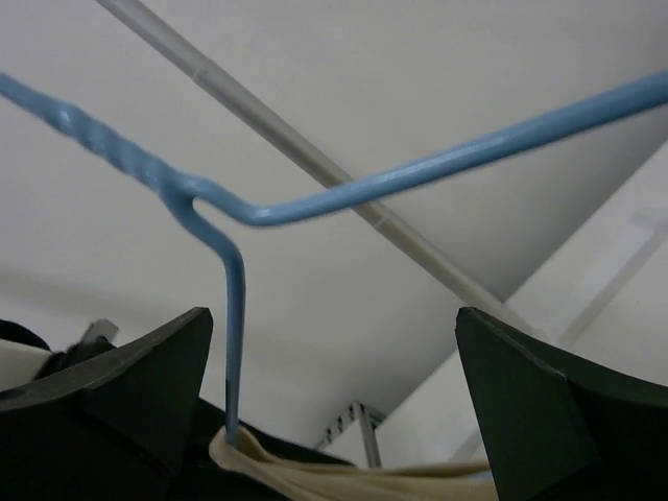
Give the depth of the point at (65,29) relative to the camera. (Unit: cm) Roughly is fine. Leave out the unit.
49
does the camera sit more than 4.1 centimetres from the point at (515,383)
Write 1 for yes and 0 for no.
1
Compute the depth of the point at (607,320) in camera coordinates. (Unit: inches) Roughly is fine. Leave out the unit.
17
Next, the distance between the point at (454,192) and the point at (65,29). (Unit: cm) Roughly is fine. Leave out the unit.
55
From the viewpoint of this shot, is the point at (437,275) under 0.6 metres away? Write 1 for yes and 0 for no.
1
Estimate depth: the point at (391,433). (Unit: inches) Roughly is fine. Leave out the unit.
23
